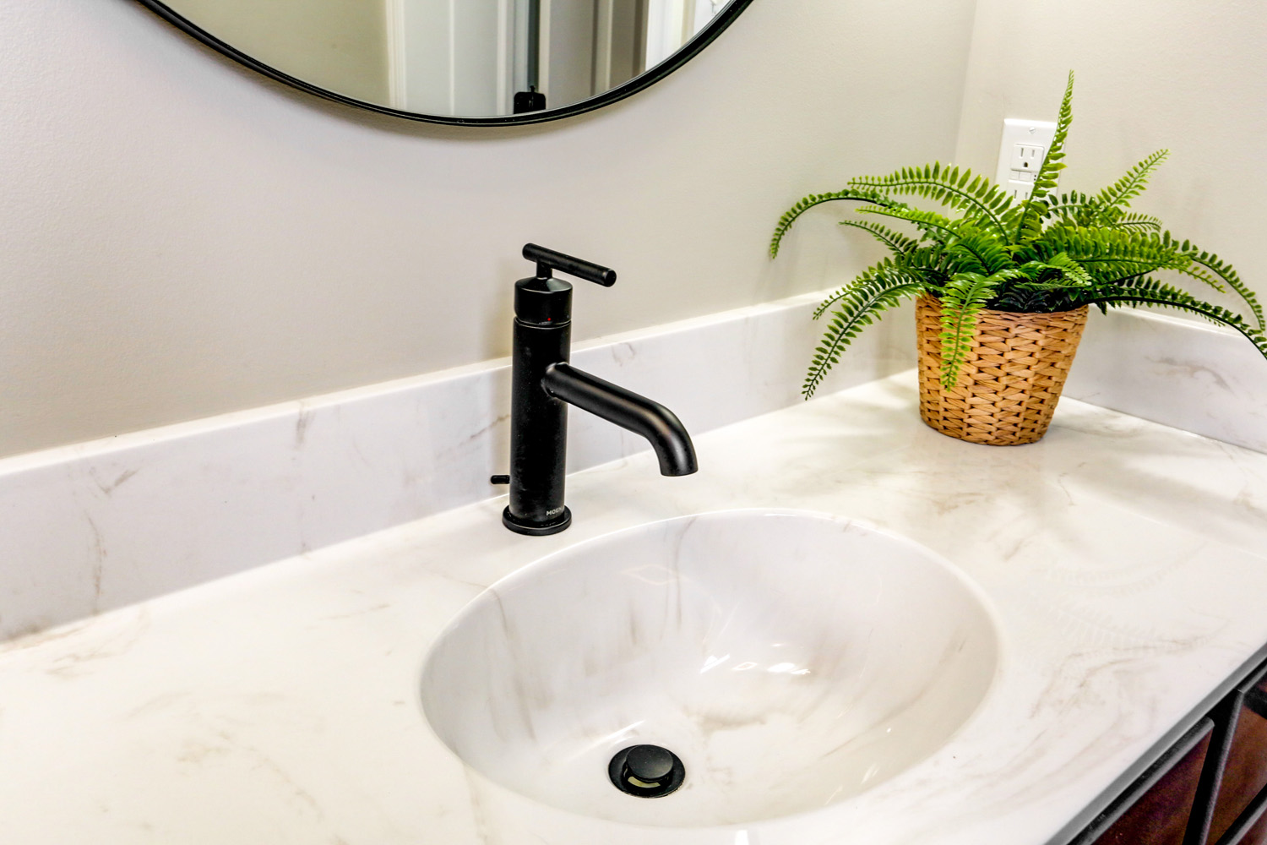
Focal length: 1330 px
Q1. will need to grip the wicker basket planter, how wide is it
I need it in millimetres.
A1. 144 mm.

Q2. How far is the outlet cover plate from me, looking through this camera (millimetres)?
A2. 1283 mm.

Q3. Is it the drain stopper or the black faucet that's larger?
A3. The black faucet.

